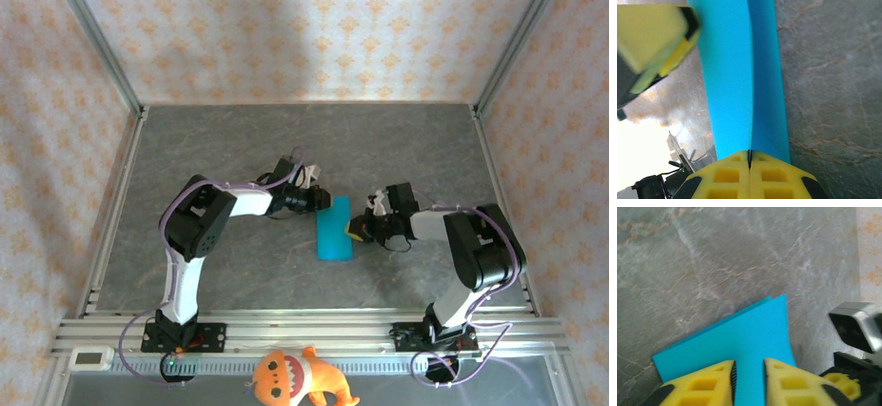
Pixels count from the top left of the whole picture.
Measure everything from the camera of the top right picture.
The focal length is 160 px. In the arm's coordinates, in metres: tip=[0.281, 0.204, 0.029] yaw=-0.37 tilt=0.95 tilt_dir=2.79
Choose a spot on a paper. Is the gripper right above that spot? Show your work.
Paper: pixel (733, 74)
Where the gripper would land: (763, 152)
Gap right in the image: about -0.035 m
Gap up in the image: about 0.040 m
Image right, in the arm's axes = (cos(yaw), sin(yaw)) = (cos(-0.37), sin(-0.37)) = (0.932, -0.362)
Image up, in the arm's axes = (-sin(yaw), cos(yaw)) = (0.362, 0.932)
Move = gap right * image right + gap up * image up = -0.035 * (0.932, -0.362) + 0.040 * (0.362, 0.932) = (-0.018, 0.050) m
New position = tip + move = (0.281, 0.204) + (-0.018, 0.050) = (0.263, 0.254) m
Length of the move = sqrt((-0.018)^2 + 0.050^2) = 0.053 m
Lined up (within 0.02 m)? 0.053 >= 0.02, so no
